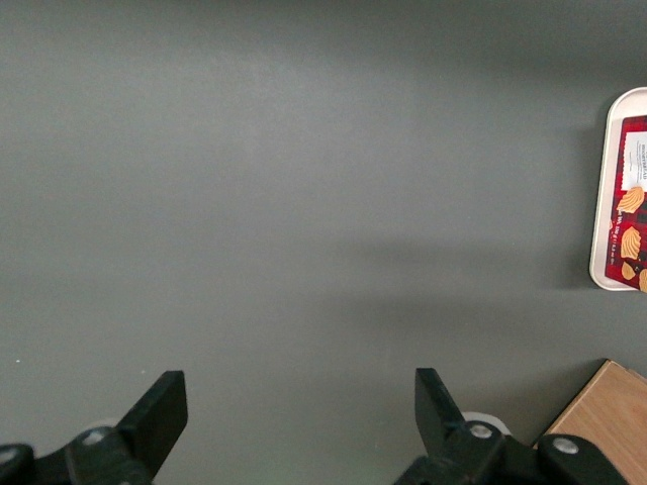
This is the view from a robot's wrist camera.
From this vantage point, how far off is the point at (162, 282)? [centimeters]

57.5 cm

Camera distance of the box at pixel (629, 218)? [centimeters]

50.0 cm

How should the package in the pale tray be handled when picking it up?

Gently, without squeezing hard

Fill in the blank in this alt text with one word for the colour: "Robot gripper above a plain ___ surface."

Grey

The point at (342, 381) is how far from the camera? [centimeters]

60.1 cm

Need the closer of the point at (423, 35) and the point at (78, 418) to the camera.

The point at (423, 35)

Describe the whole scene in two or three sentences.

A plain grey surface fills most of the view, with two black gripper fingers reaching in from the bottom edge. On the right, a red package with pictures of cookies sits in a pale tray that is partly cut off. A brown wooden object is partly visible in the lower right corner.

